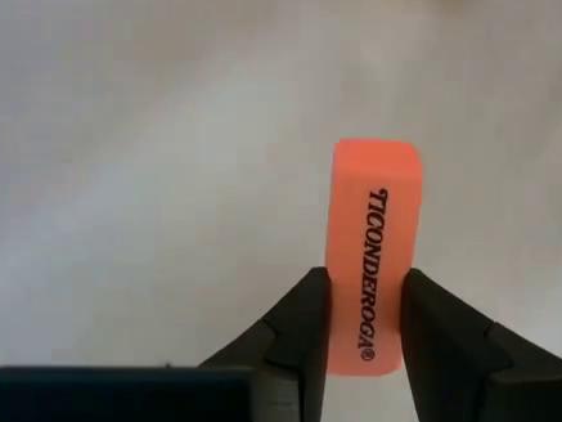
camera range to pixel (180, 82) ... 16.0 centimetres
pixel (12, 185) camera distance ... 13.8 centimetres
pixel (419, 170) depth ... 9.0 centimetres
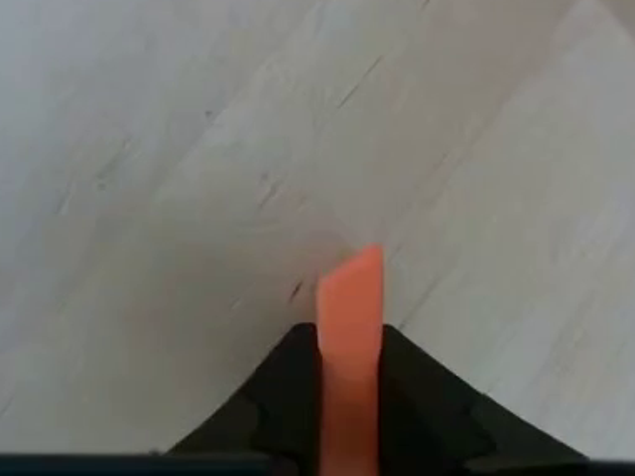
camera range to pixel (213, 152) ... 9.5 centimetres
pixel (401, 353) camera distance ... 9.0 centimetres
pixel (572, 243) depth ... 11.9 centimetres
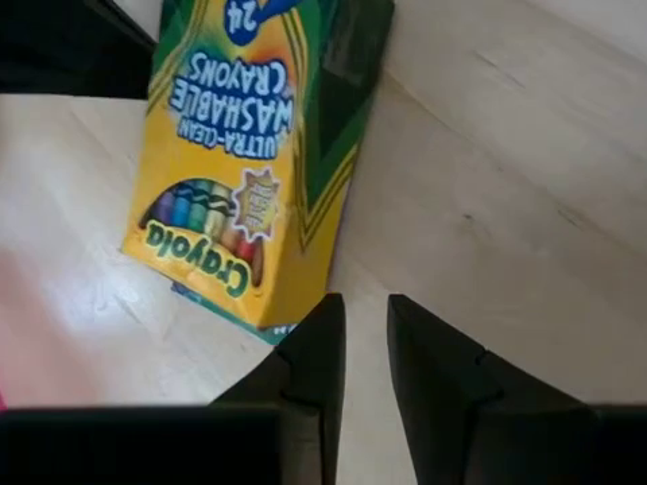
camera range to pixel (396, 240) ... 12.9 centimetres
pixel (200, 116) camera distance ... 13.7 centimetres
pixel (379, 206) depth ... 13.2 centimetres
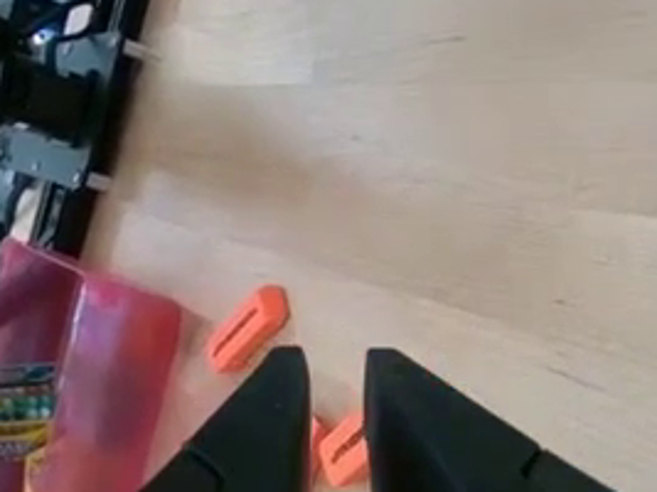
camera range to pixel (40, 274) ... 58.6 centimetres
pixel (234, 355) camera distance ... 41.5 centimetres
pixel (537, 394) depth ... 28.5 centimetres
